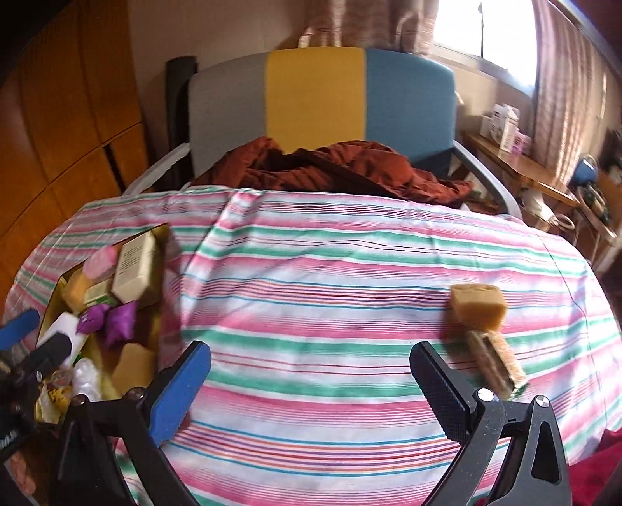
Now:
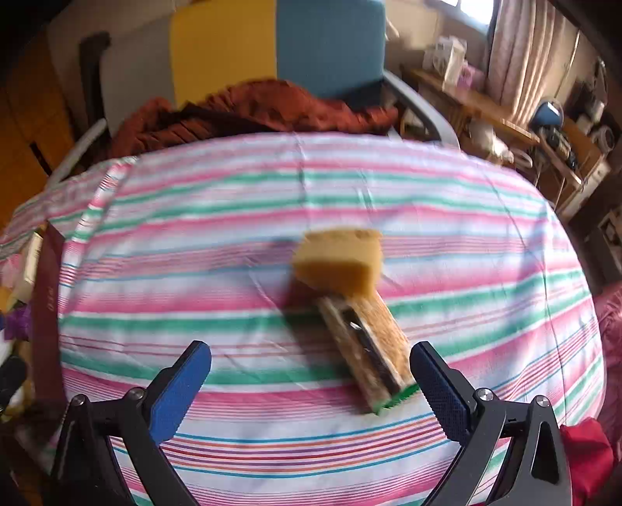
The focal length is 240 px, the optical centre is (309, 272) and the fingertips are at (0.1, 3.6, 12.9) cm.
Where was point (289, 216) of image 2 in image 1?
[431, 271]
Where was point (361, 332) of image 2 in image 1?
[494, 353]
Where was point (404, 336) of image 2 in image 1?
[514, 357]
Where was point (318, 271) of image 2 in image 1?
[475, 310]
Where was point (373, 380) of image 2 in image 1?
[503, 383]
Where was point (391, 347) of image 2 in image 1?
[509, 363]
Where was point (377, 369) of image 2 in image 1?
[504, 376]
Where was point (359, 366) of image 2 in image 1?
[495, 374]
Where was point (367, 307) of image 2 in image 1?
[495, 337]
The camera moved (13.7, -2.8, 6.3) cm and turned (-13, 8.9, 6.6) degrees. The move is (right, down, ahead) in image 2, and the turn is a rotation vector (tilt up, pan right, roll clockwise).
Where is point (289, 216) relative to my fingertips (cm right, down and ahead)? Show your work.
Match in image 1: (431, 271)
Lens distortion: too large to triangulate
Depth ~ 25.0 cm
Right of the camera = (x - centre x) * depth / focal length = (289 - 309) * 25.0 / 240 = -2.1 cm
Down from the camera = (y - centre y) * depth / focal length = (216 - 272) * 25.0 / 240 = -5.8 cm
From the fingertips = (right, down, depth) - fingertips = (-2.1, -5.8, 25.0) - (0.1, 3.6, 12.9) = (-2.2, -9.4, 12.1) cm
Would the fingertips close on that exact spot? no
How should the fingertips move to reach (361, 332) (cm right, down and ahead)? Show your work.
Match in image 1: (494, 353)
Lens distortion: too large to triangulate
Depth ~ 17.4 cm
Right of the camera ~ 3.9 cm
Down from the camera ~ 4.5 cm
From the fingertips = (right, down, depth) - fingertips = (3.9, 4.5, 17.4) - (0.1, 3.6, 12.9) = (3.8, 0.9, 4.5) cm
Would the fingertips close on that exact spot? no
